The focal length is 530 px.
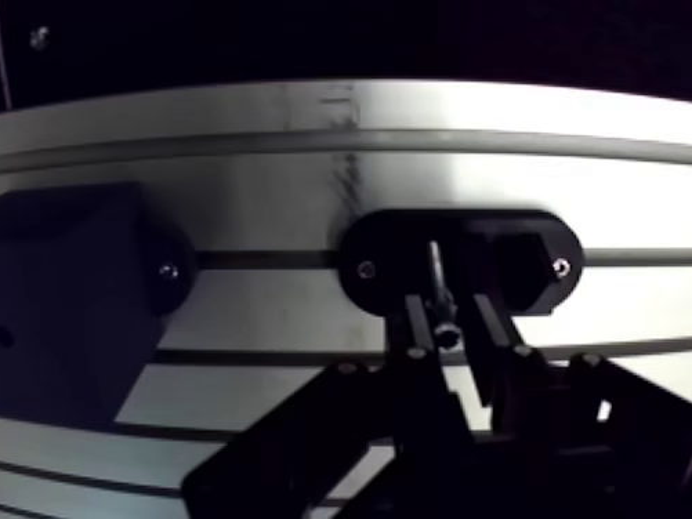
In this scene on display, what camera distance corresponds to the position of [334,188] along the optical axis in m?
0.211

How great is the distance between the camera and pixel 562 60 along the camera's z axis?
0.632 ft

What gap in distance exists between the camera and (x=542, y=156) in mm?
203

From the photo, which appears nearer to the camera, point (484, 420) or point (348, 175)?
point (348, 175)

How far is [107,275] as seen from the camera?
18.1cm

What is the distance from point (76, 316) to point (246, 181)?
0.288ft

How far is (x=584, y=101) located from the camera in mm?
194

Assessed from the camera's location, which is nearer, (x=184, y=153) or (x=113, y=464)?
(x=184, y=153)

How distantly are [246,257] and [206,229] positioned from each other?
0.022 meters

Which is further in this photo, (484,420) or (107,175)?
(484,420)

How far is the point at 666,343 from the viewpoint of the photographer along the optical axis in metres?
0.243

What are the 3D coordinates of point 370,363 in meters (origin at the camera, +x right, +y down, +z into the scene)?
(0.012, 0.049, 0.244)

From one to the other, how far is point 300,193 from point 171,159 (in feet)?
0.183

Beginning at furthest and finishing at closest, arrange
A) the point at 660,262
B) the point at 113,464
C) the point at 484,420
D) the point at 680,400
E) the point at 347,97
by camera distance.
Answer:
the point at 113,464 → the point at 484,420 → the point at 660,262 → the point at 347,97 → the point at 680,400

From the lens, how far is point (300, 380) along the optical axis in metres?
0.248

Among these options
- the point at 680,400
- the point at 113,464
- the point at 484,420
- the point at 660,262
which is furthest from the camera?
the point at 113,464

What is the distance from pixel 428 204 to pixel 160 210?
0.113 m

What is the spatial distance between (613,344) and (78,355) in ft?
0.789

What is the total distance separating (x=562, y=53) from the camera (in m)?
0.192

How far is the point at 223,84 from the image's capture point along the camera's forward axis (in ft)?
0.646

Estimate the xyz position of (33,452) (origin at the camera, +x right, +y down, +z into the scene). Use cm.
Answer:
(-19.9, 12.2, 27.9)

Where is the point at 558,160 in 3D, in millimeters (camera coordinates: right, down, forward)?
(87, -41, 204)

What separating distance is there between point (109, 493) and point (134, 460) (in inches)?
1.73
